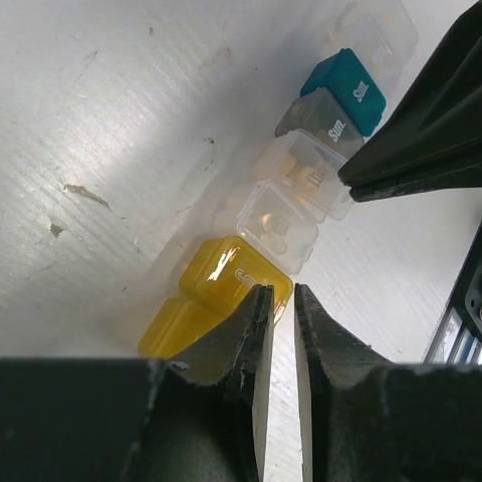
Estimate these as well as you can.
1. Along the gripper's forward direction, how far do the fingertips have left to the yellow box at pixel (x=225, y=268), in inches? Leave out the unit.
0.3
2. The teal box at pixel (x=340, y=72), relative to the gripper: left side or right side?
right
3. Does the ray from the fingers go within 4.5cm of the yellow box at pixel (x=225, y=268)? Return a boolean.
true
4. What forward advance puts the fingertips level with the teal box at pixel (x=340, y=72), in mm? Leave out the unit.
104
